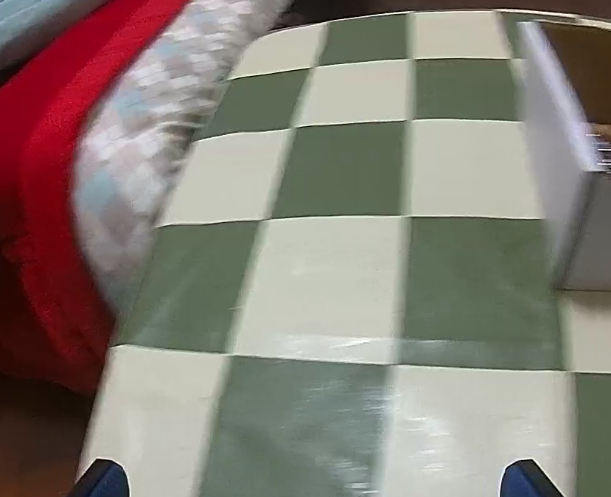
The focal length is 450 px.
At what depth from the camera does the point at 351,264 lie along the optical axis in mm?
216

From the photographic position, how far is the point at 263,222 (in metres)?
0.248

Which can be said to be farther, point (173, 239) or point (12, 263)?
point (12, 263)

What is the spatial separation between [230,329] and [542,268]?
150 mm

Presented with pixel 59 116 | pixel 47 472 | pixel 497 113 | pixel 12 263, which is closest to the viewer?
pixel 497 113

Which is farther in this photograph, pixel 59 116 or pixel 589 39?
pixel 59 116

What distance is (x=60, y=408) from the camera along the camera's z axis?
736 mm

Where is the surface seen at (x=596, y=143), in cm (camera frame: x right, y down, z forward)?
(15.9, -6.6, 21.0)

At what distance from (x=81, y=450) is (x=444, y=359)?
0.738 metres

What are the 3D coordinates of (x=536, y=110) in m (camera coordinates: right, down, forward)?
(0.113, -0.073, 0.198)

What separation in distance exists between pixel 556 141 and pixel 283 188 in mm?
150

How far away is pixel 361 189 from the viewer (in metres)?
0.244

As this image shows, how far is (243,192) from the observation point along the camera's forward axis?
26.8 centimetres

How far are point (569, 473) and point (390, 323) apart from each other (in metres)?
0.099

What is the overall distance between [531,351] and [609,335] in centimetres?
3.9

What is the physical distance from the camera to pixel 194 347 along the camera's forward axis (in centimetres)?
21.0

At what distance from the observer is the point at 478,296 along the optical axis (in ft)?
0.619

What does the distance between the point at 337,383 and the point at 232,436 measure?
51mm

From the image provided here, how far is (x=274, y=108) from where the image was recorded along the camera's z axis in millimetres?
316

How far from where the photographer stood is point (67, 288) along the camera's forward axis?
34.3cm

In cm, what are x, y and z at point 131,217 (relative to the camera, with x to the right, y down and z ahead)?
(-12.7, -2.6, 31.6)

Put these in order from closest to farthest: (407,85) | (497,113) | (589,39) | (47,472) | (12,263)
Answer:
(589,39), (497,113), (407,85), (12,263), (47,472)
